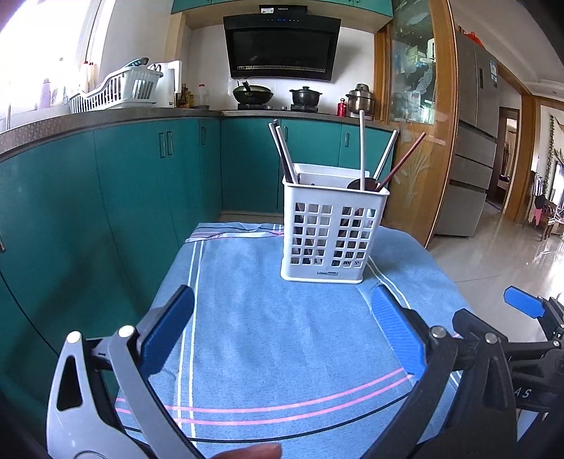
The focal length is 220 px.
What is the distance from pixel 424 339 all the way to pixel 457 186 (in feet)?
6.063

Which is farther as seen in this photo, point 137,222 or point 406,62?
point 406,62

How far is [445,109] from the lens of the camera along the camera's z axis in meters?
0.785

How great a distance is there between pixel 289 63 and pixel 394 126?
1024 millimetres

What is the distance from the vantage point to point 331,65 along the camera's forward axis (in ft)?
4.751

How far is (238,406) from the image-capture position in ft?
0.510

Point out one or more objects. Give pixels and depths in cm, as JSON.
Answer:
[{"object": "white utensil basket", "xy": [333, 234], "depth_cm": 29.9}, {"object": "cloth-covered worktop", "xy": [264, 335], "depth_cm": 24.5}]

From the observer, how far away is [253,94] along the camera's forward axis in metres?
1.391

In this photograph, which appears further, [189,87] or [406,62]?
[189,87]

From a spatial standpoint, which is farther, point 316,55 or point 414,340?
point 316,55

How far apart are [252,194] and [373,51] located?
71.63 inches

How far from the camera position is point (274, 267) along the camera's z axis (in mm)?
365

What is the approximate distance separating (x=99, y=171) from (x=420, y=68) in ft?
5.628

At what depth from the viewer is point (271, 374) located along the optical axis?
0.195 meters

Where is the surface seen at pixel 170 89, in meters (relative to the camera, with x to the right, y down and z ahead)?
(-0.525, -0.632, 0.771)

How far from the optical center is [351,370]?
19.8 cm

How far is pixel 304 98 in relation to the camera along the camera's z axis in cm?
145.6

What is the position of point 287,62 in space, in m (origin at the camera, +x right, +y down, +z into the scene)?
(0.043, -1.376, 1.472)
